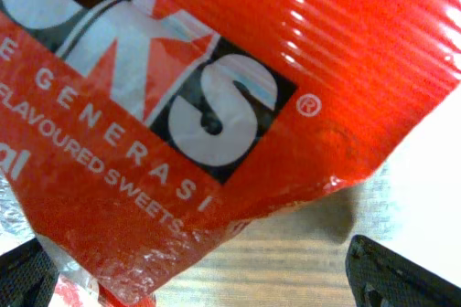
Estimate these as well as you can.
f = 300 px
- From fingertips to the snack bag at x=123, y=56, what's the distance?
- 63 mm
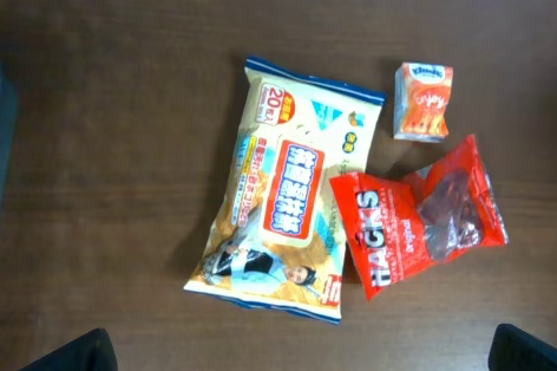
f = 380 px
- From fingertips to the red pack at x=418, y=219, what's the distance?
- 270 mm
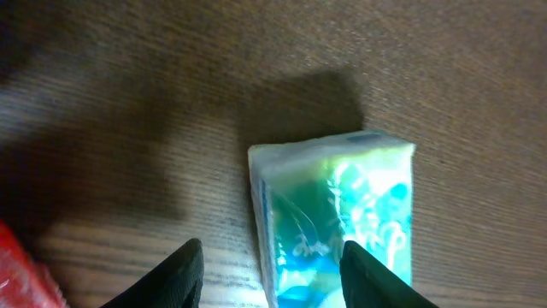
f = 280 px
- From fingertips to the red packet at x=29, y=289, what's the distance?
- 80 mm
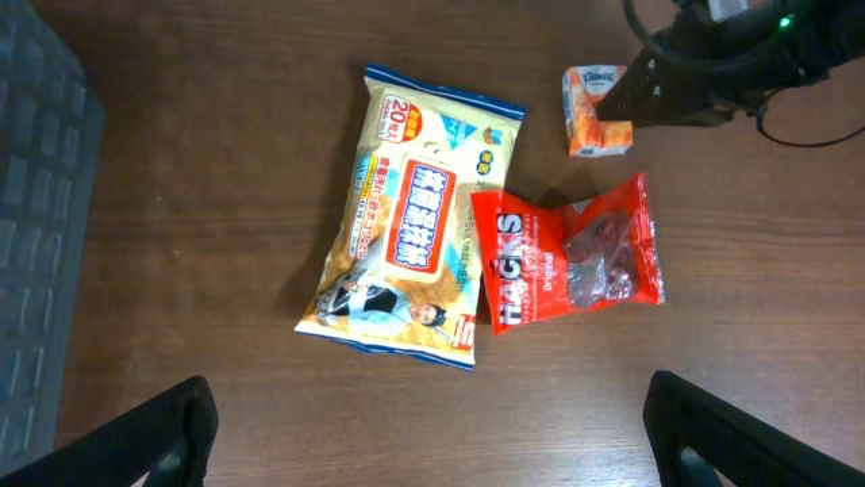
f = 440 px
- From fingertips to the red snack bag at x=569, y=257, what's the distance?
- 273 mm
